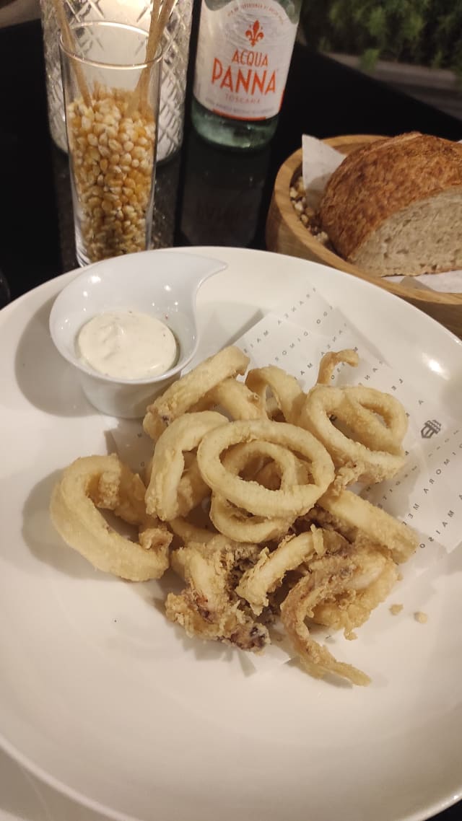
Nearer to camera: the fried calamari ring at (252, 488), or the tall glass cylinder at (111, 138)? The fried calamari ring is closer.
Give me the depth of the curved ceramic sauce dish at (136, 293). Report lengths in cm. Around 50.6cm.
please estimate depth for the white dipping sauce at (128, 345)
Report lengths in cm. I'd say 47.9cm.
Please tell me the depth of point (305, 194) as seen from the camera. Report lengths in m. Depth: 0.633m.
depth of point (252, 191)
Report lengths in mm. 680mm.
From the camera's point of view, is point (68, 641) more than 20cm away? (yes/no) yes
